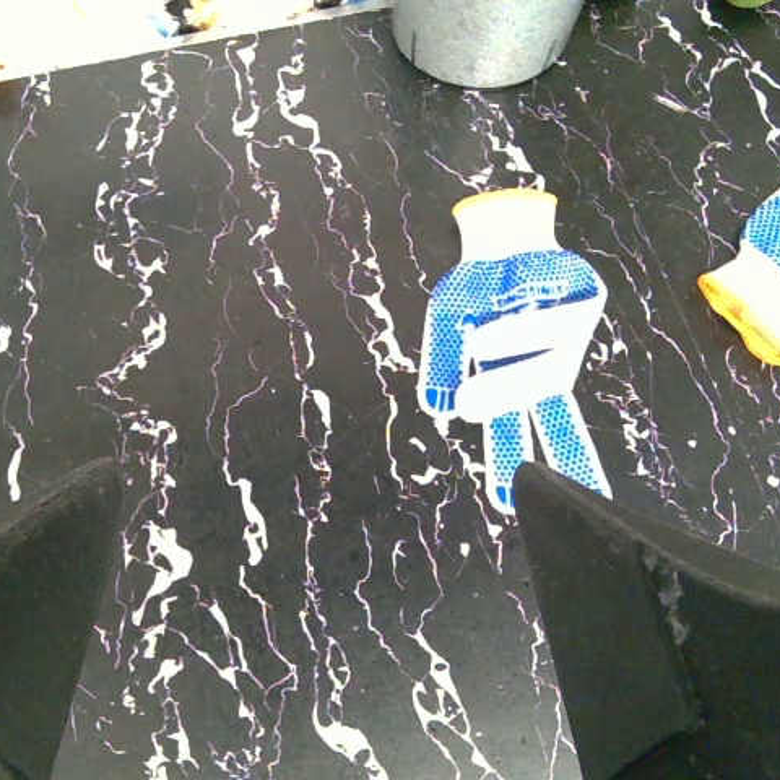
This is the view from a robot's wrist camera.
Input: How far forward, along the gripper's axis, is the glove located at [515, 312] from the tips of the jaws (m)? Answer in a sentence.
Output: Depth-wise, along the approach, the glove located at [515, 312] lies in front of the fingers by 0.224 meters.
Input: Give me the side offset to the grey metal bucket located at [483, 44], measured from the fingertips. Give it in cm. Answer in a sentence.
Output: I need to move sideways to line up with the grey metal bucket located at [483, 44], and the move is 11.5 centimeters right.
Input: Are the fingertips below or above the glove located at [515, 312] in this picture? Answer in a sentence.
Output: The fingertips appear below the glove located at [515, 312] in the picture.
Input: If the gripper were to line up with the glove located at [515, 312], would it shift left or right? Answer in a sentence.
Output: Relative to the end effector, the glove located at [515, 312] falls on the right.
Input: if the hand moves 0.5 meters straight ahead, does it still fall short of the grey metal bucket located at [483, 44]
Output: no
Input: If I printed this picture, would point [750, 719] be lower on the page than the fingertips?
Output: Yes.
